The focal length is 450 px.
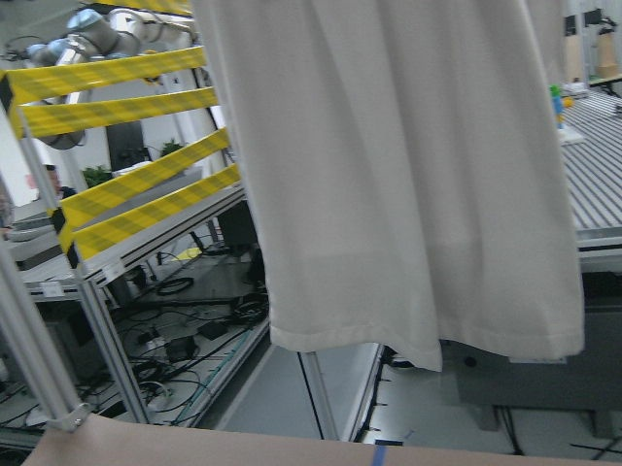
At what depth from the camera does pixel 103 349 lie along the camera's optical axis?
1.392 m

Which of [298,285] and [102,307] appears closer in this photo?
[298,285]

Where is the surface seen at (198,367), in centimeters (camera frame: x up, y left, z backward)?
(-59.7, 50.5, -202.8)

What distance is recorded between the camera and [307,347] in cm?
110.5

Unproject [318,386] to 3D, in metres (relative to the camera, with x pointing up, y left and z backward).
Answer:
(-0.390, -0.018, -1.157)

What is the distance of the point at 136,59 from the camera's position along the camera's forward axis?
1.688m

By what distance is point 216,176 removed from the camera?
208.4 cm

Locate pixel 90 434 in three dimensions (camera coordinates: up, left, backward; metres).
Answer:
(-0.242, 0.267, -0.544)

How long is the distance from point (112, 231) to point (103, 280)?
17.6 centimetres

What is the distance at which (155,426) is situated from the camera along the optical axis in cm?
53.7

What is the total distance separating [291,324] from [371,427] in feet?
1.977

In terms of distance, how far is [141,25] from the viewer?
188.1cm

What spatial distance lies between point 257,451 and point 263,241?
621mm

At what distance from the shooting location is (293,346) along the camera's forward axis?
1112mm

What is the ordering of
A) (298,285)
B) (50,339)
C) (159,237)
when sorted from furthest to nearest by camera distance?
(159,237), (298,285), (50,339)

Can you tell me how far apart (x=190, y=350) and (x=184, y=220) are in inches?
29.25

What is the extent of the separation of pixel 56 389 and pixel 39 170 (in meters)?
0.918

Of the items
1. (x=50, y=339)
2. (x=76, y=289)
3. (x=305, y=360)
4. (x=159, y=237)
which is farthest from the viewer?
(x=159, y=237)

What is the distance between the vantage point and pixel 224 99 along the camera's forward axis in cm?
98.0

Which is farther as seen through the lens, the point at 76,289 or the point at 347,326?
the point at 76,289

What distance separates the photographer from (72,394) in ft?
1.820

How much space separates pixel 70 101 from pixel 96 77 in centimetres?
11.8

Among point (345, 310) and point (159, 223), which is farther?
point (159, 223)
